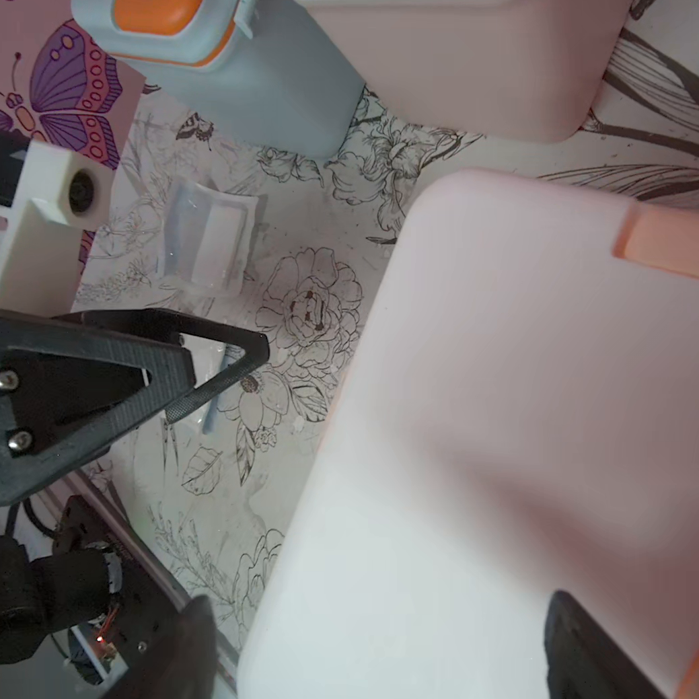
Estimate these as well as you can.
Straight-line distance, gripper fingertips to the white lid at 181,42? 30.6 cm
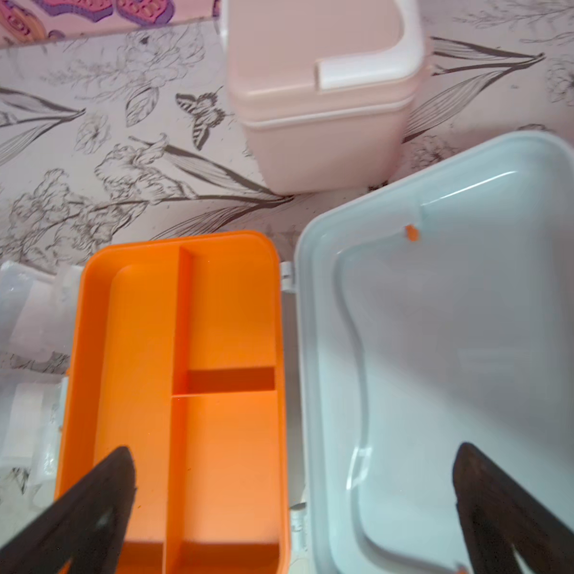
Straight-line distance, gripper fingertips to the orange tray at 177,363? 16.6 cm
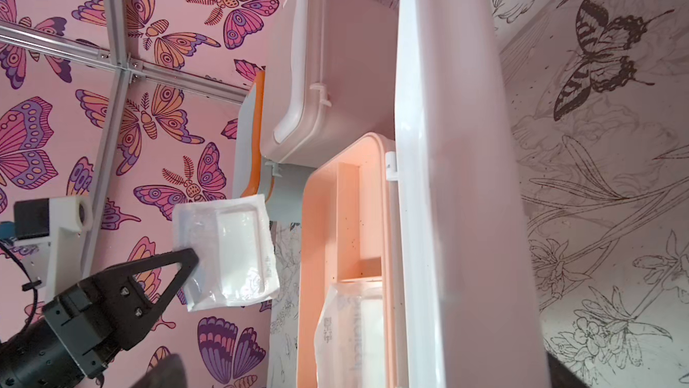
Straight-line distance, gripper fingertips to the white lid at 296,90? 33.8 cm
